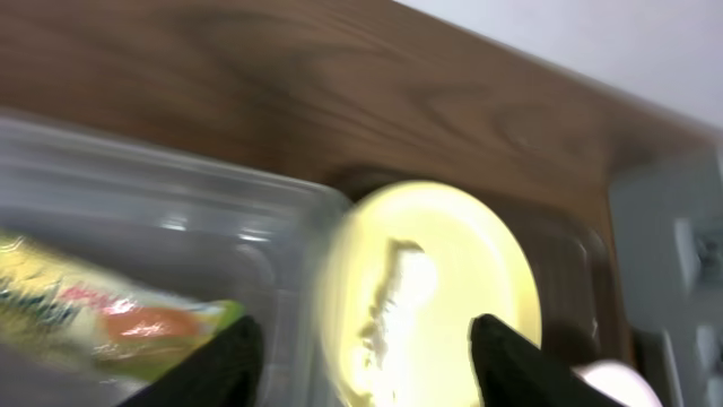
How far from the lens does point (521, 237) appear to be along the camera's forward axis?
33.8cm

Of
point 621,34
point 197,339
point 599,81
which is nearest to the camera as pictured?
point 197,339

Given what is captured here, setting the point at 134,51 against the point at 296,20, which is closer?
the point at 134,51

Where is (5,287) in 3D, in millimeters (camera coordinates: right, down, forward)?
(-160, 37, 162)

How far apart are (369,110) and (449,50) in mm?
124

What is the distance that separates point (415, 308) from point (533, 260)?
0.136 meters

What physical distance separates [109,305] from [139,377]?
0.037 m

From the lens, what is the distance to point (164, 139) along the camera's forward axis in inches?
9.43

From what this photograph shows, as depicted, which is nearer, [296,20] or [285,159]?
[285,159]

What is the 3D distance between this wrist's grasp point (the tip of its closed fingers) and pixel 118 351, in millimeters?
143

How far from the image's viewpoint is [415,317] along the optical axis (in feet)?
0.895

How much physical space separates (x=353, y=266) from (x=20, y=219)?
19.3cm

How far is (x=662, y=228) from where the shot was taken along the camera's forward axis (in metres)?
0.353

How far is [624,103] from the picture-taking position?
1.552 feet

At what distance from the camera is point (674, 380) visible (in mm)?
320

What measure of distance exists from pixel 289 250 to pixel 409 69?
0.203m

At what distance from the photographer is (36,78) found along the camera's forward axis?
220 mm

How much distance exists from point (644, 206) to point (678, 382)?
163 millimetres

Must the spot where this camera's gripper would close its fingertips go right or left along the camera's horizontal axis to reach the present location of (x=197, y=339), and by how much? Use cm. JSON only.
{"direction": "left", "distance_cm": 8.1}

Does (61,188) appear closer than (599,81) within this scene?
Yes

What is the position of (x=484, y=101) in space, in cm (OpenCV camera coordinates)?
(12.1, -10.4, 36.8)

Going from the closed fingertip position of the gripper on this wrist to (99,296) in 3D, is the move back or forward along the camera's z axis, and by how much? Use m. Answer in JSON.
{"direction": "forward", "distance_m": 0.079}

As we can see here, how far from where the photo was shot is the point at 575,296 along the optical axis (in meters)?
0.345

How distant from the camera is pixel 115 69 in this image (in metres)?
0.239

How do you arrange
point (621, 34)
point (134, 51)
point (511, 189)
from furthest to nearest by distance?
point (621, 34)
point (511, 189)
point (134, 51)

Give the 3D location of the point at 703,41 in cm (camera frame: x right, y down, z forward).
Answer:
(36.7, -17.7, 39.4)

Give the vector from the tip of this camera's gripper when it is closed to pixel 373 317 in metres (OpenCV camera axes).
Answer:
(0.007, 0.046, 0.164)
